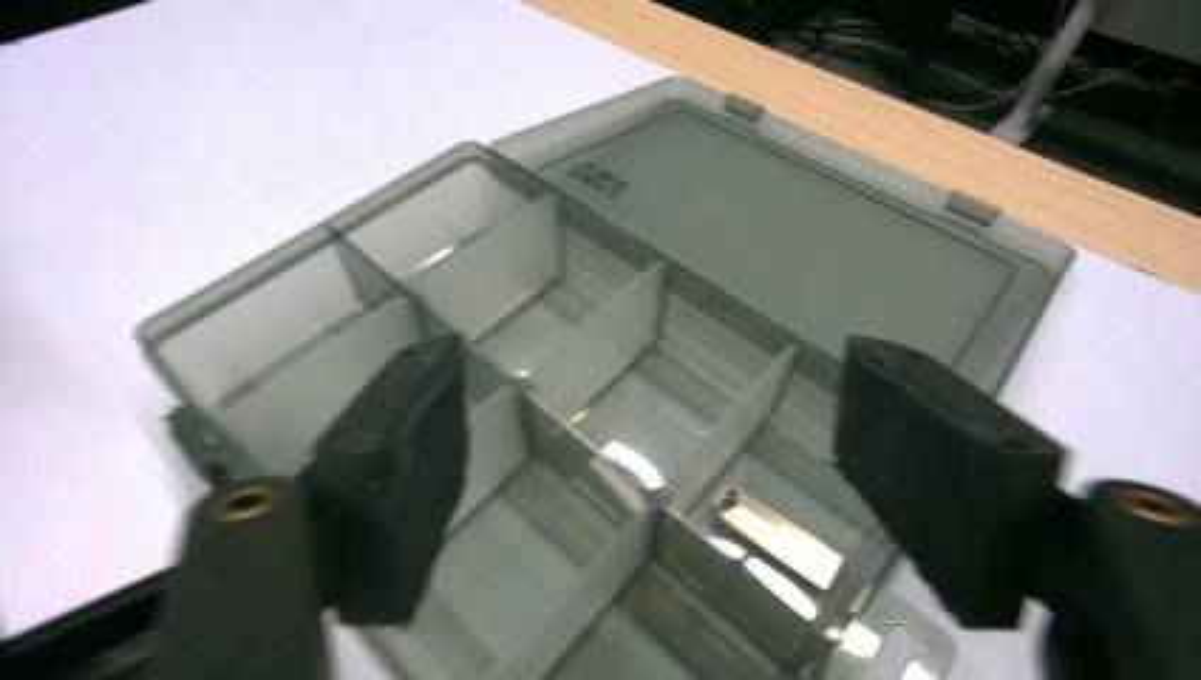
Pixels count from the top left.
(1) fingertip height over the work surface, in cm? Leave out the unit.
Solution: 8.8
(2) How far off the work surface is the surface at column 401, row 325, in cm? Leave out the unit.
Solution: 3.3
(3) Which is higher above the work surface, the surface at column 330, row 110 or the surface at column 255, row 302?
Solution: surface at column 255, row 302
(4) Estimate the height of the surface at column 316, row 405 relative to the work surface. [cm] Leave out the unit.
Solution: 2.5
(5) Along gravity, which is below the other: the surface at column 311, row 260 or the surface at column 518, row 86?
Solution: surface at column 518, row 86
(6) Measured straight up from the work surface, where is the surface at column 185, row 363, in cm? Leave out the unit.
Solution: 2.9
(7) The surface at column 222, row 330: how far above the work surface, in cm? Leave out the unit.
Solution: 2.9
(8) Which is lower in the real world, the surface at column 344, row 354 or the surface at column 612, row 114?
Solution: surface at column 612, row 114
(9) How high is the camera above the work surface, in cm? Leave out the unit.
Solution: 18.0
